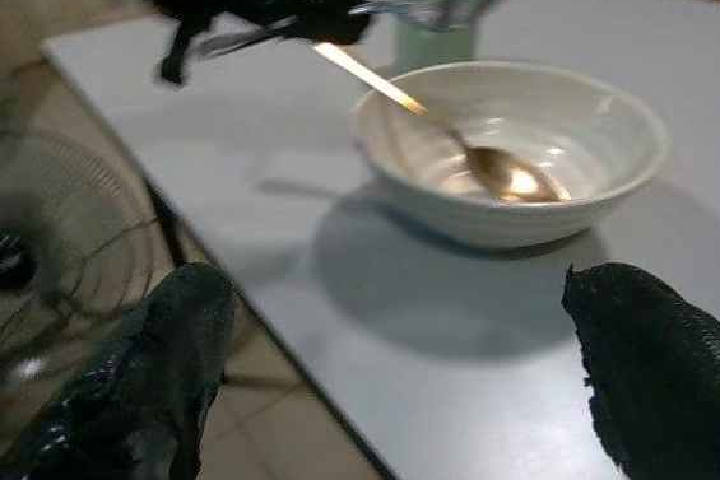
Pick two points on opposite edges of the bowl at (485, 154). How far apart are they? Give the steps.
True span ~ 14.9 cm
Endpoints: (371, 165), (667, 138)
Span in the image = sqrt((667 - 371)**2 + (165 - 138)**2) = 297 px
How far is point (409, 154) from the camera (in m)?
0.30
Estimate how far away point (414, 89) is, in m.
0.32
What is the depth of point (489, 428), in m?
0.20
